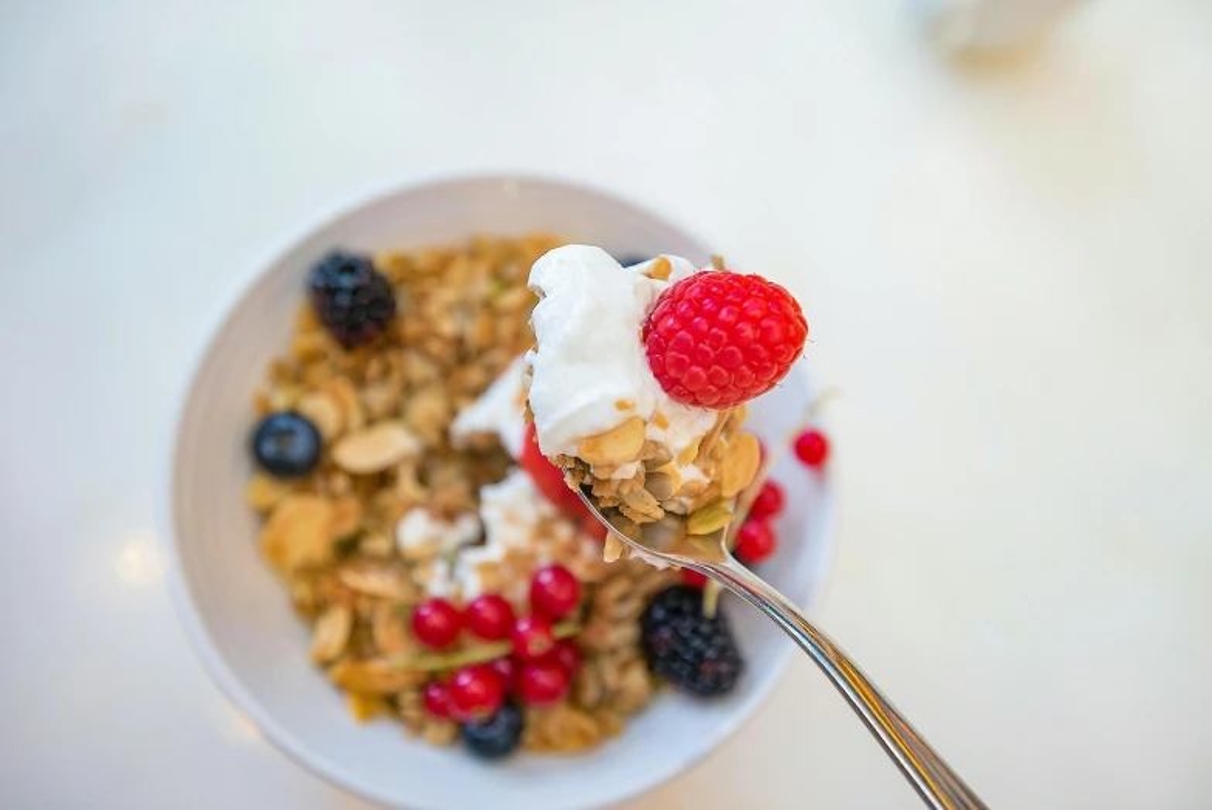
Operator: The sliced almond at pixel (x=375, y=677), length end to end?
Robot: approximately 2.0 cm
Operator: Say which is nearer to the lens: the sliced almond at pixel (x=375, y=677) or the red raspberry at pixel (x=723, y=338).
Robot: the red raspberry
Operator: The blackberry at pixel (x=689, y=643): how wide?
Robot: approximately 2.4 cm
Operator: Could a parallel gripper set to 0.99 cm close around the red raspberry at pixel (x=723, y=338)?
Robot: nope
